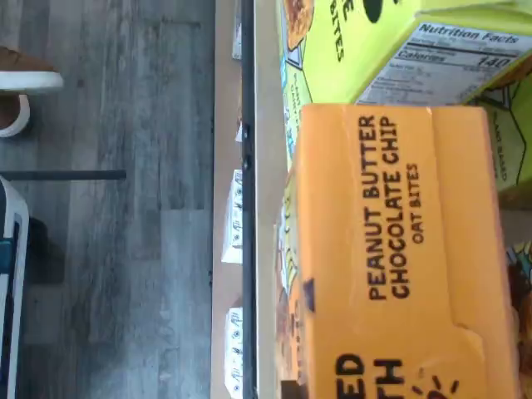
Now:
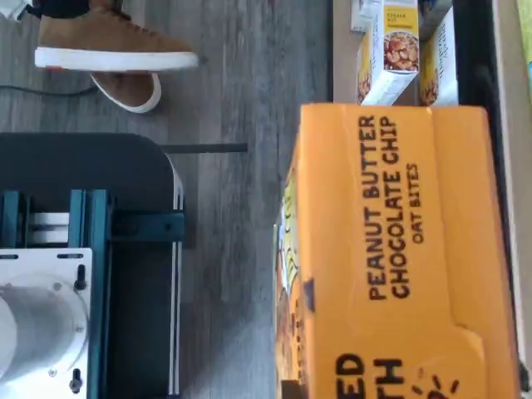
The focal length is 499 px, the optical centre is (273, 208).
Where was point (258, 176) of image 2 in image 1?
[136, 205]
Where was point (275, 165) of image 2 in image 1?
[155, 193]
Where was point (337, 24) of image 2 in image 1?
[219, 52]
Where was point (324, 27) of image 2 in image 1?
[210, 55]
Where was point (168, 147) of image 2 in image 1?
[34, 174]
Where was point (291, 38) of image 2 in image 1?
[175, 65]
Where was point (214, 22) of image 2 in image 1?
[93, 45]
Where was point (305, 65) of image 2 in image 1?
[190, 92]
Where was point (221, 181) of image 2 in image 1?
[95, 210]
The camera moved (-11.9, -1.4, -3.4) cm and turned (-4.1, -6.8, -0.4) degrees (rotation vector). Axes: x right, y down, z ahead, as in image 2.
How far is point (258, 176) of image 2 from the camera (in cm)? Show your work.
In image 1: (136, 205)
Lens distortion: small
Without the rotation = (136, 205) rotated by (4.1, 6.8, 0.4) degrees = (198, 169)
Parallax in x = 198 - 258 = -60 px
Pixels from centre = 198 - 273 = -75 px
Depth = (focal length × move right - pixels from centre × move ahead) / parallax = (499 × (-11.9) - (-75) × (-3.4)) / (-60) = (-5938.1 - 255) / (-60) = -6193.1 / (-60) = 103.2 cm
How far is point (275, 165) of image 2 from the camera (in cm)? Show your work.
In image 1: (155, 193)
Lens distortion: small
Without the rotation = (155, 193) rotated by (4.1, 6.8, 0.4) degrees = (216, 157)
Parallax in x = 216 - 275 = -59 px
Pixels from centre = 216 - 273 = -57 px
Depth = (focal length × move right - pixels from centre × move ahead) / parallax = (499 × (-11.9) - (-57) × (-3.4)) / (-59) = (-5938.1 - 193.8) / (-59) = -6131.9 / (-59) = 103.9 cm
